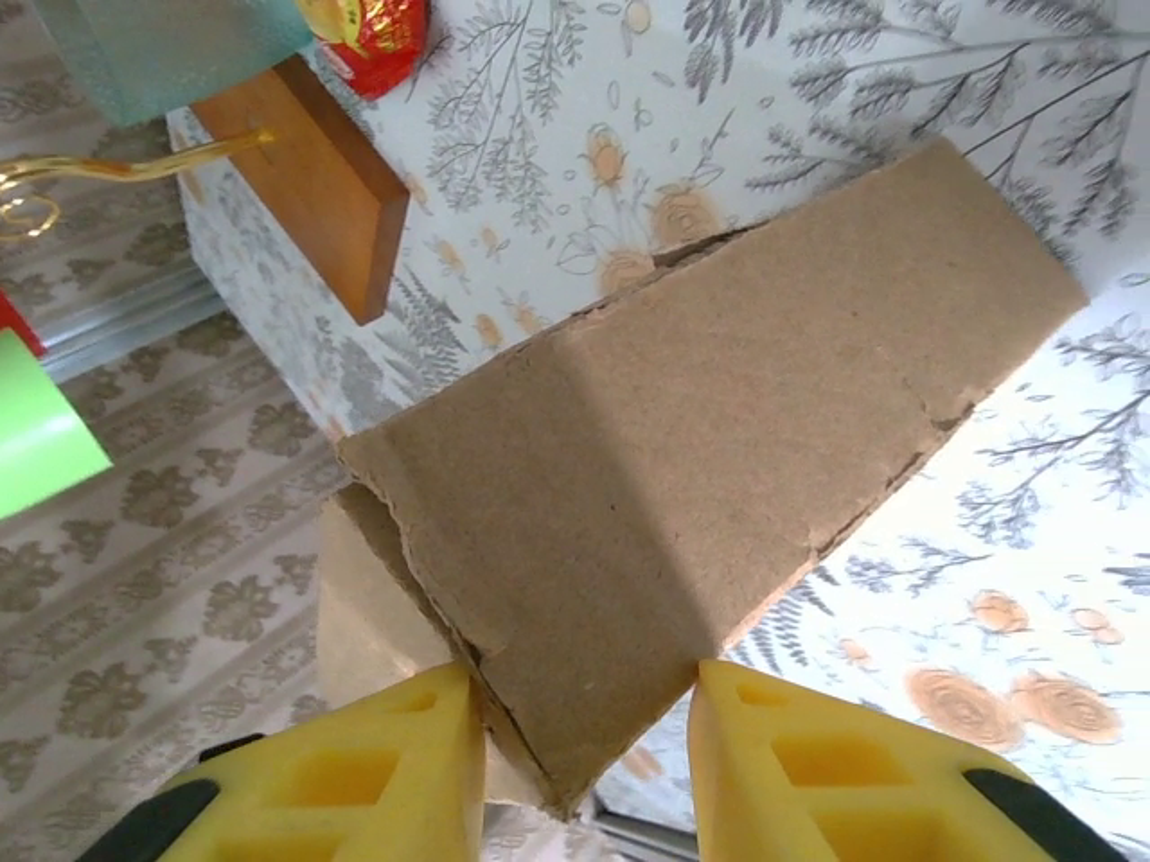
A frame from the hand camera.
**Question:** What's the grasp width for the cardboard located at (608, 498)? Roughly is fine. Say it as you would aloud.
**Answer:** fifty-one millimetres

**Question:** Work out how far the cardboard located at (608, 498) is from the red snack packet located at (372, 40). Roughly is fine. Say it as you would aloud.
**Answer:** two hundred forty-nine millimetres

**Question:** As seen in the photo, which lies farther from the camera: the red snack packet located at (372, 40) or the cardboard located at (608, 498)?
**Answer:** the red snack packet

